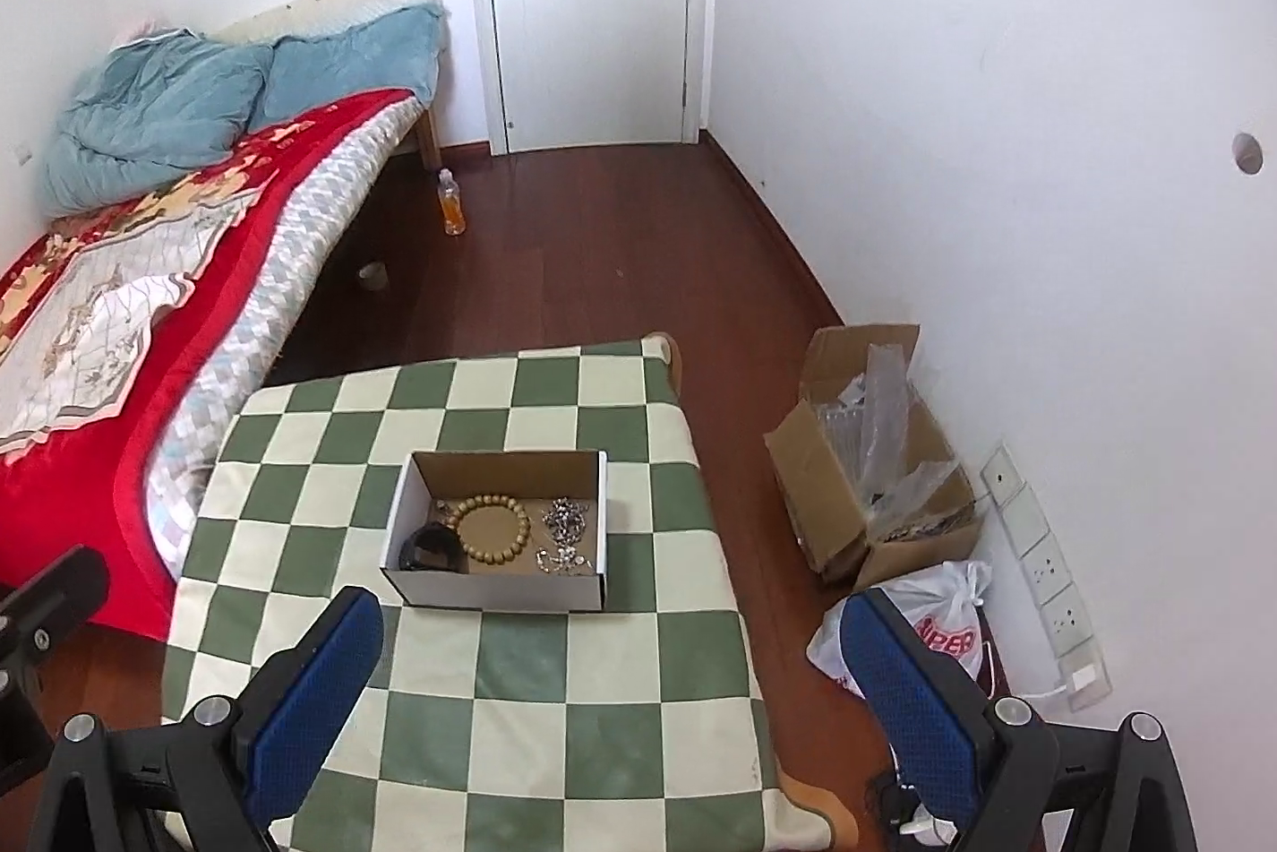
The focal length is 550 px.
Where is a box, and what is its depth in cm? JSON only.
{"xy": [517, 587], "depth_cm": 40.5}
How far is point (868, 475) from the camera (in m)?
0.92
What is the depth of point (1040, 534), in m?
0.62
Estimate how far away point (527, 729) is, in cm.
37.6
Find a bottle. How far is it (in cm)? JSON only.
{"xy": [447, 191], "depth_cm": 157.2}
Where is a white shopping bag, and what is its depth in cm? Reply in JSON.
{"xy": [939, 599], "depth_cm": 66.4}
